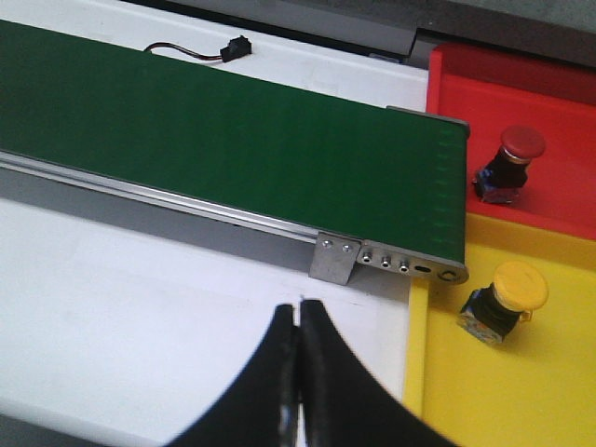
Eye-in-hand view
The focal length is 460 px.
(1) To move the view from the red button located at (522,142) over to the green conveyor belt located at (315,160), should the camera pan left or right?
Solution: left
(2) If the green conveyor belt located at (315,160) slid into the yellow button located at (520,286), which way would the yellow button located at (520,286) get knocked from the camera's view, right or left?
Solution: right
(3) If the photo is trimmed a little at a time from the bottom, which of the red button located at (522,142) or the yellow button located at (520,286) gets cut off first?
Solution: the yellow button
